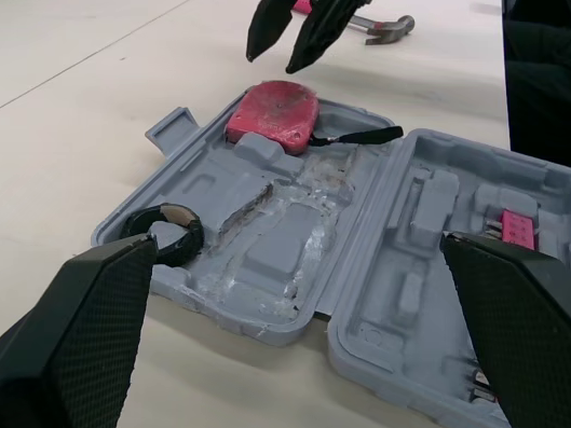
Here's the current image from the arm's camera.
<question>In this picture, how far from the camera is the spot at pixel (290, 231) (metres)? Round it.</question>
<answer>About 0.25 metres</answer>
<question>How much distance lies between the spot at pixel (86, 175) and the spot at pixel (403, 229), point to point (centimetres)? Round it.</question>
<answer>About 21 centimetres</answer>
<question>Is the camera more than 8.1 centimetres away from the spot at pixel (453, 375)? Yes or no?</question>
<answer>Yes</answer>
